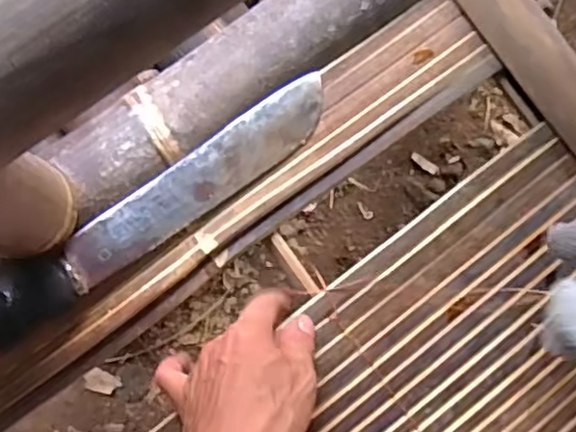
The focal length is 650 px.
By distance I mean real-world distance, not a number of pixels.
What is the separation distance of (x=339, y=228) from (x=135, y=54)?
61.7cm

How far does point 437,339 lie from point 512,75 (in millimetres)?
201

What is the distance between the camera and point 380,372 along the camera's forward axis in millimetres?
450

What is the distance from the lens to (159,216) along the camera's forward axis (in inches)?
16.59

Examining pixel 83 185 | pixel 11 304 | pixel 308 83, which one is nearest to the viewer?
pixel 11 304

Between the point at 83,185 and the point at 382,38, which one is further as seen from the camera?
the point at 382,38

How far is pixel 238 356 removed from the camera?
380mm

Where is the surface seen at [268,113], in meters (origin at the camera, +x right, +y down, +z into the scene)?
(-0.013, -0.071, 0.448)

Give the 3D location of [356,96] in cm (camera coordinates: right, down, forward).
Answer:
(4.9, -8.5, 46.7)

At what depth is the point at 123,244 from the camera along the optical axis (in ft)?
1.355

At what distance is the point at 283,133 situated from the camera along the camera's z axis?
0.450 metres

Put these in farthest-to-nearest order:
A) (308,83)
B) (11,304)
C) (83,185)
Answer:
(308,83)
(83,185)
(11,304)

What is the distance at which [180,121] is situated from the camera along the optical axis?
16.86 inches

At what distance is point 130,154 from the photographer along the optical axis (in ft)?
1.382

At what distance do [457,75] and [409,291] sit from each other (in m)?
0.162

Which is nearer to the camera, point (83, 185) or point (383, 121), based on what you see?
point (83, 185)

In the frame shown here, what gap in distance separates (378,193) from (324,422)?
414 mm

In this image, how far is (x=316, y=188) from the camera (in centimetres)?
45.7

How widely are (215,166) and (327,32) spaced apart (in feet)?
0.399

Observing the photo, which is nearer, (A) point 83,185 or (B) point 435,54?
(A) point 83,185

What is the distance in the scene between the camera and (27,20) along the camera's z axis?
0.581 feet

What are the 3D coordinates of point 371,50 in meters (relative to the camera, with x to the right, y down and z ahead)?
(0.061, -0.120, 0.475)

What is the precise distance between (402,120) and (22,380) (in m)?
0.310
